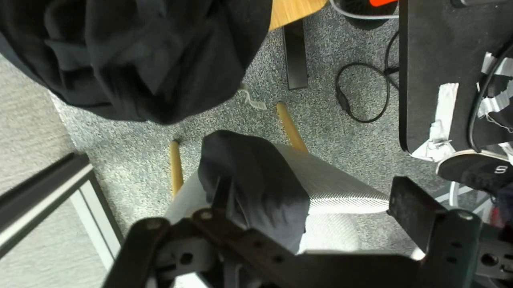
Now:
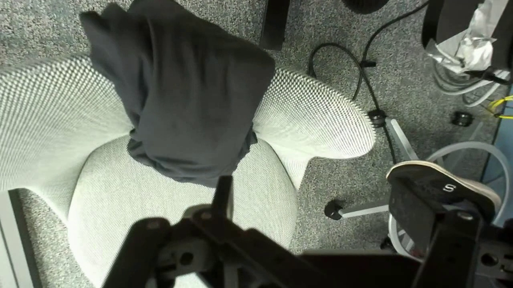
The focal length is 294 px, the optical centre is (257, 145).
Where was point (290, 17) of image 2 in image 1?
[309, 54]
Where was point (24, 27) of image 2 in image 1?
[107, 129]
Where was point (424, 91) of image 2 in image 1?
hidden
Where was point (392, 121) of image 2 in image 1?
hidden
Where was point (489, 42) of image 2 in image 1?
[445, 143]
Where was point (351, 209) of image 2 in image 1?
hidden
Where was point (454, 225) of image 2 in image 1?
on the gripper
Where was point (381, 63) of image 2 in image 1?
hidden
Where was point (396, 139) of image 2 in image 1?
hidden
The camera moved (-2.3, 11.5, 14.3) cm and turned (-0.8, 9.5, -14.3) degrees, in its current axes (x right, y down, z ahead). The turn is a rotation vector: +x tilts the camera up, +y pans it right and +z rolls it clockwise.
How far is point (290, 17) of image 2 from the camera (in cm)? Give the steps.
Same point in image 1: (309, 54)
Lens distortion: small
With the camera's turn undone = (309, 54) rotated by (0.8, -9.5, 14.3) degrees = (281, 61)
Disparity in y = 61 − 17 = 44 px
Pixels from centre = 61 − 145 = -84 px
Depth = (focal length × move down − pixels from centre × move ahead) / disparity = (294 × 11.5 − (-84) × 14.3) / 44 = (3381 − (-1201.2)) / 44 = 4582.2 / 44 = 104.1 cm
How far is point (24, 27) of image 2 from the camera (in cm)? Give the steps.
Same point in image 1: (107, 129)
Lens distortion: small
With the camera's turn undone = (107, 129) rotated by (0.8, -9.5, 14.3) degrees = (50, 76)
Disparity in y = 76 − 27 = 49 px
Pixels from centre = 76 − 145 = -69 px
Depth = (focal length × move down − pixels from centre × move ahead) / disparity = (294 × 11.5 − (-69) × 14.3) / 49 = (3381 − (-986.7)) / 49 = 4367.7 / 49 = 89.1 cm
